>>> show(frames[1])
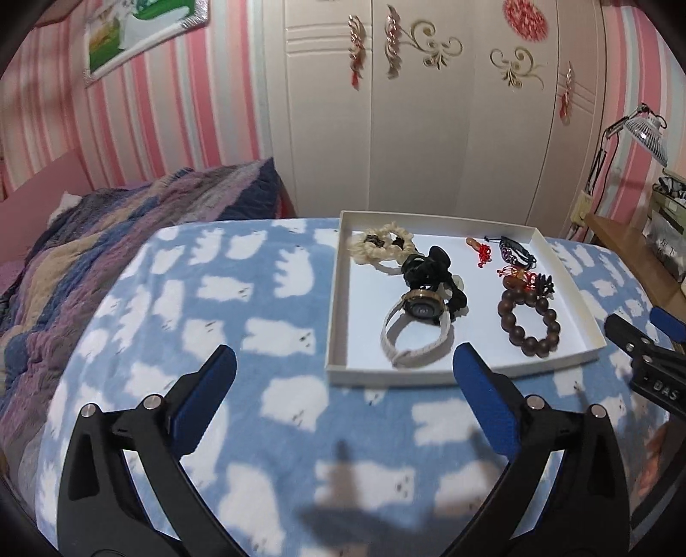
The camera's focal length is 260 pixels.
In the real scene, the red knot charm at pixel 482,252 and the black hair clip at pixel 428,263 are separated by 5.2in, point to point.
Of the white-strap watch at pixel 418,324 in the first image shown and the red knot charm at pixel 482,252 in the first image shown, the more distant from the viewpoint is the red knot charm.
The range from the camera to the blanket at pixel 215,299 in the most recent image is 11.4in.
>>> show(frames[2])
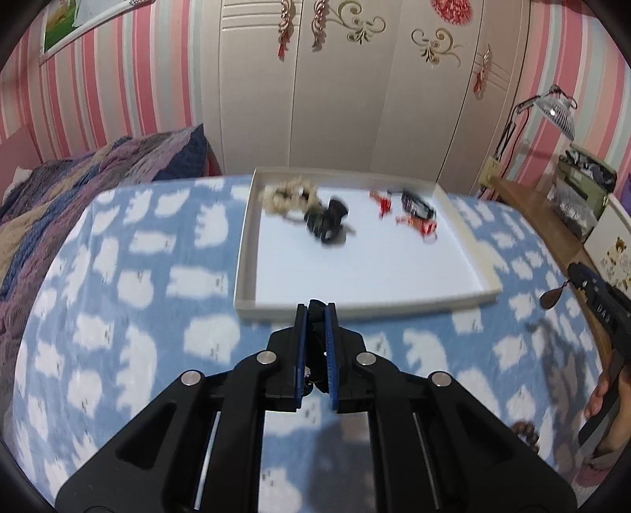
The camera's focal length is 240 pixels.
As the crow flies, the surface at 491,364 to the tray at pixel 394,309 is 6.1in.
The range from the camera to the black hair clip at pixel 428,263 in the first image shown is 10.6in.
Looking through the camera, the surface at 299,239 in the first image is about 14.7in away.
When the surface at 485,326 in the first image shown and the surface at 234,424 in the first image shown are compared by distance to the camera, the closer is the surface at 234,424 in the first image shown.
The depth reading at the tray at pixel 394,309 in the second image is 9.2in.
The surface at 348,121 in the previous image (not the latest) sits 35.0in from the camera.
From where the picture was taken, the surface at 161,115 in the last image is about 50.0in away.
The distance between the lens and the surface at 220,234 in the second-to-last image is 15.2in.
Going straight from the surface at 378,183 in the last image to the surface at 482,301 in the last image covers 10.0in.
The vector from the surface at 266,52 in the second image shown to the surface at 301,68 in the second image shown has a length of 6.3in.
